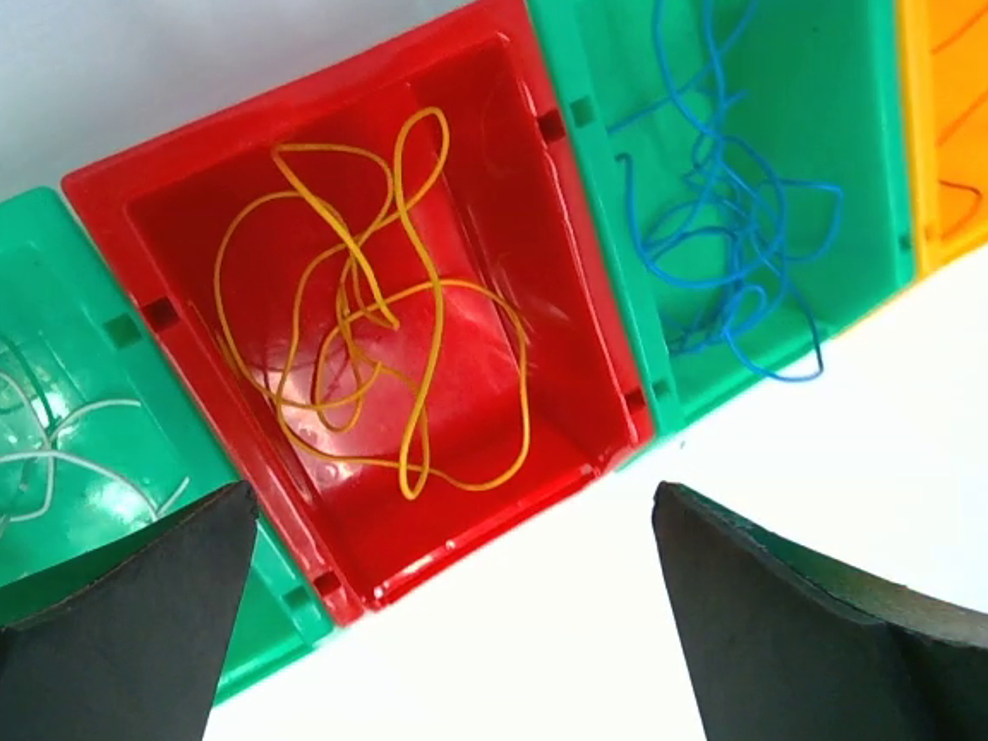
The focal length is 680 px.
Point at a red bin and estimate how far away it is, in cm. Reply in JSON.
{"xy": [503, 223], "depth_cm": 22.4}
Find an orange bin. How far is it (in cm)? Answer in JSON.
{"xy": [954, 35], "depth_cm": 29.0}
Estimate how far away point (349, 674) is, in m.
0.312
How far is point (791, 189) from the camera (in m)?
0.266
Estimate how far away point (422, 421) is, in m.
0.275
